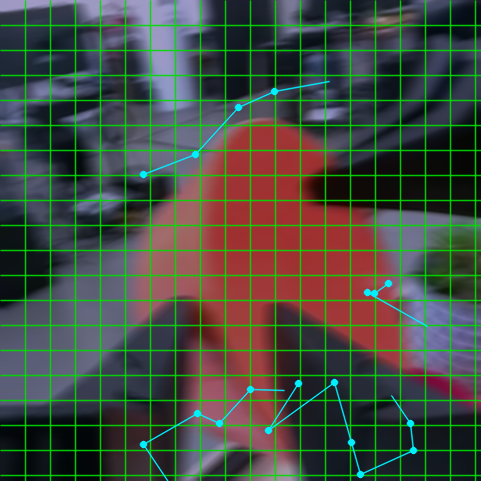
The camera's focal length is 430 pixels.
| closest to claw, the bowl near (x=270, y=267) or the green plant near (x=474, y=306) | the bowl |
